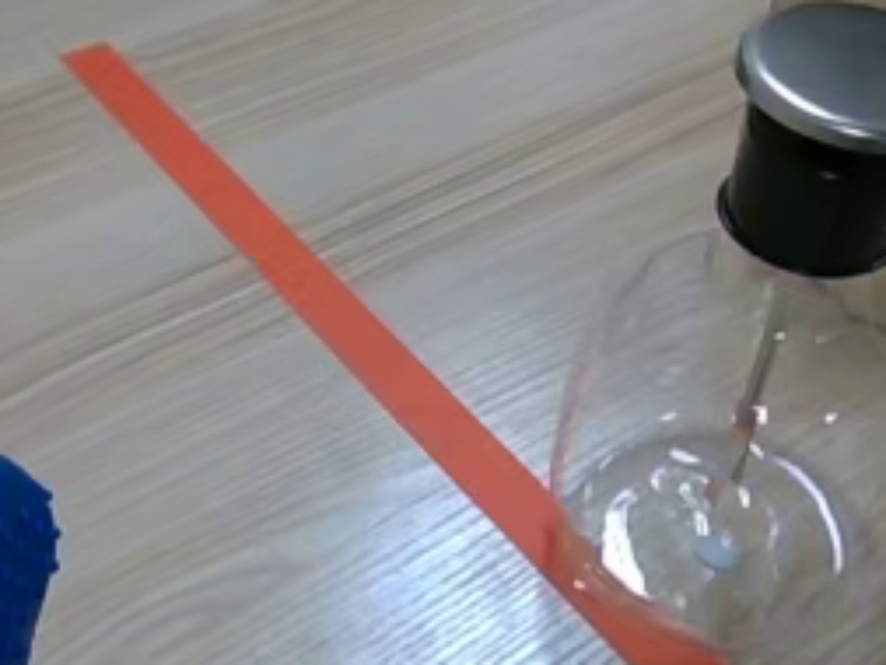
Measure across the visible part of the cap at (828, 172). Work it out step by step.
True size: about 5.5 cm
Edges: (796, 272), (882, 13)
Size in the image = sqrt((882 - 796)^2 + (272 - 13)^2) = 273 px
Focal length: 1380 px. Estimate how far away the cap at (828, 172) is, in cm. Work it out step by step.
Distance = focal length * true size / size in the image = 1380 * 5.5 / 273 = 27.8 cm
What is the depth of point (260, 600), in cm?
36.5
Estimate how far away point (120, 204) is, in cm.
46.2
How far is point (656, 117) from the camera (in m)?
0.51
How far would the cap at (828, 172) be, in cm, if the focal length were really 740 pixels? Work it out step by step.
Distance = focal length * true size / size in the image = 740 * 5.5 / 273 = 14.9 cm
